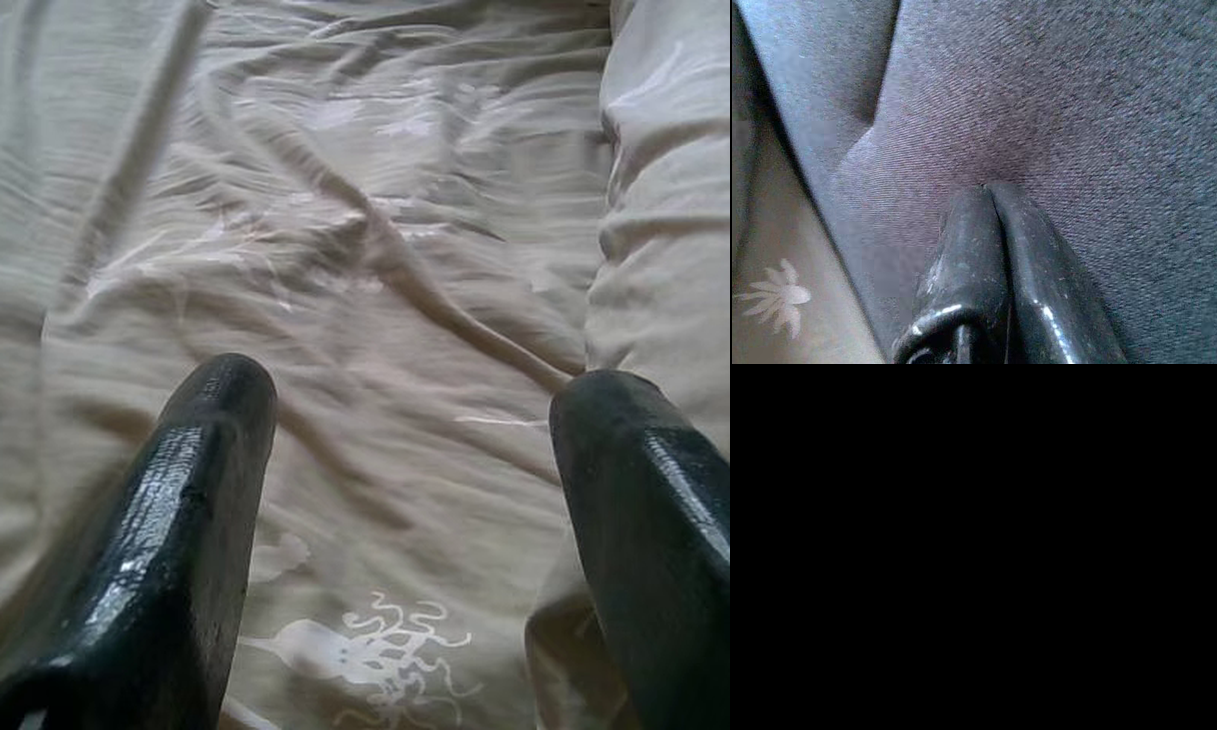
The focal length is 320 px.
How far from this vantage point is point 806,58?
0.735 feet

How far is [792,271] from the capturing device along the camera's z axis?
31.1 centimetres

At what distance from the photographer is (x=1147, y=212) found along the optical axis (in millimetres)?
75

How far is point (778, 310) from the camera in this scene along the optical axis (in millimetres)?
285

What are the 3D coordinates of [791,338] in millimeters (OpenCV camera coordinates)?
(-162, 138, 279)

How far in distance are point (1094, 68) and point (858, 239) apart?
0.217 m

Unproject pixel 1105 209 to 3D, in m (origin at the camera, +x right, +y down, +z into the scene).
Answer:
(0.034, 0.007, 0.083)

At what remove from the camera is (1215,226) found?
0.066m

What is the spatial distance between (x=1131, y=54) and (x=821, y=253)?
0.350 m

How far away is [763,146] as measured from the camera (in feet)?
1.244

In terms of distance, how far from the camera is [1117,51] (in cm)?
6.9

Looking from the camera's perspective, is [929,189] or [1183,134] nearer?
[1183,134]

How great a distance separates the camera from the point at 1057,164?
0.297 ft

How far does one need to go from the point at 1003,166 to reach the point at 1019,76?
2.9 cm

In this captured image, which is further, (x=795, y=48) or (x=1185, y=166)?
(x=795, y=48)

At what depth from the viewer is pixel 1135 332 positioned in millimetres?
83

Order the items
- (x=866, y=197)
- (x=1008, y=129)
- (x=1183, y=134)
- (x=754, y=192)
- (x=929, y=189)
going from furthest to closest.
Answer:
(x=754, y=192) → (x=866, y=197) → (x=929, y=189) → (x=1008, y=129) → (x=1183, y=134)

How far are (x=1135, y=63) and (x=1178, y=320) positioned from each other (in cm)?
6.2

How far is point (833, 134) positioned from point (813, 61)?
0.166 ft

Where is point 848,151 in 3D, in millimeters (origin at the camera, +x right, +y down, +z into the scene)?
(-86, -20, 214)

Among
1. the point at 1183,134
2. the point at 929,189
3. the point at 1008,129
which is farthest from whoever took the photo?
the point at 929,189

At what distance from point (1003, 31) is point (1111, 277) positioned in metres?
0.072
